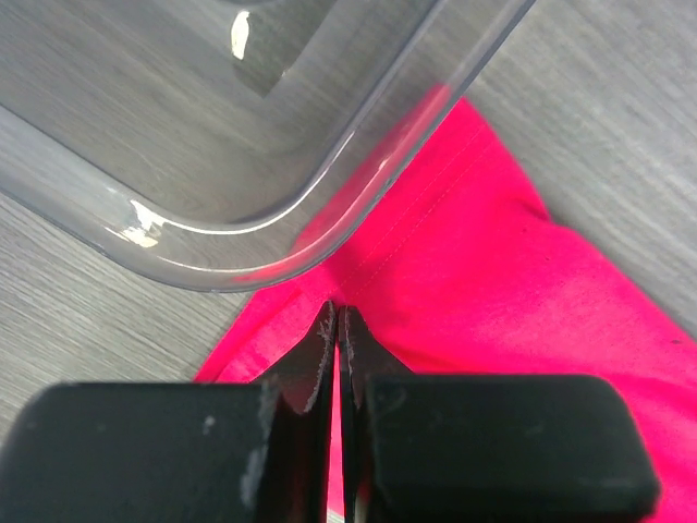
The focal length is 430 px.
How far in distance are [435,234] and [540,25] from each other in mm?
88

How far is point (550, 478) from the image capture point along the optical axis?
30 millimetres

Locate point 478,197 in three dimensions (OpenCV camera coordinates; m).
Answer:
(0.053, -0.027, 0.176)

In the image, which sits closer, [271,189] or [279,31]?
[279,31]

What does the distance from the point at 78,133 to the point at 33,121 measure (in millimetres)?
20

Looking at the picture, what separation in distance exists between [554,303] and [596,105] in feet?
0.272

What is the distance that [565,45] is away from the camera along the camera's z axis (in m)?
0.160

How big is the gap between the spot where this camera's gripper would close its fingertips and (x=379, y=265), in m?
0.046

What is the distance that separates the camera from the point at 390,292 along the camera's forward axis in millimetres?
191

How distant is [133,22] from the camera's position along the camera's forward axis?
165 millimetres

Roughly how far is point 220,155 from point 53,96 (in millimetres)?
73

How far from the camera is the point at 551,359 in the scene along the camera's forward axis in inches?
7.75

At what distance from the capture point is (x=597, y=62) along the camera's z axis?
162 mm

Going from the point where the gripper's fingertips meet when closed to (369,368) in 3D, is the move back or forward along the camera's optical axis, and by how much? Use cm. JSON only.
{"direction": "back", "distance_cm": 6.0}

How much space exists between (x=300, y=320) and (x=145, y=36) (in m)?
0.134

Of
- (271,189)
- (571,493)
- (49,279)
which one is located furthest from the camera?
(49,279)

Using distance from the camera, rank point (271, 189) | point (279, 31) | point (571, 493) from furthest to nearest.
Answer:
point (271, 189) → point (279, 31) → point (571, 493)

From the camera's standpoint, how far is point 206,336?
0.700ft

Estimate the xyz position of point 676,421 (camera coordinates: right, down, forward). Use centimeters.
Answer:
(16.1, 7.7, 20.8)

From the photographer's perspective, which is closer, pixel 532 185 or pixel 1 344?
pixel 532 185

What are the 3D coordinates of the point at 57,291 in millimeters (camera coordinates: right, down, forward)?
(-144, 14, 209)

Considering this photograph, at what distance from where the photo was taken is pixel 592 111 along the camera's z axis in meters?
0.168

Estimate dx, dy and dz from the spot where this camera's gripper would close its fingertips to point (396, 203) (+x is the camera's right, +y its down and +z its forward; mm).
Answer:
(23, -44, 30)

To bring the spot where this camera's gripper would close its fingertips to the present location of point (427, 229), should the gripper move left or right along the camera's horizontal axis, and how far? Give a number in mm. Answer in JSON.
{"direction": "right", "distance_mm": 36}

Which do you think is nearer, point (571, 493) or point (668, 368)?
point (571, 493)

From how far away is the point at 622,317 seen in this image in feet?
0.623

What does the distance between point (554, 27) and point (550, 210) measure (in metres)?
0.071
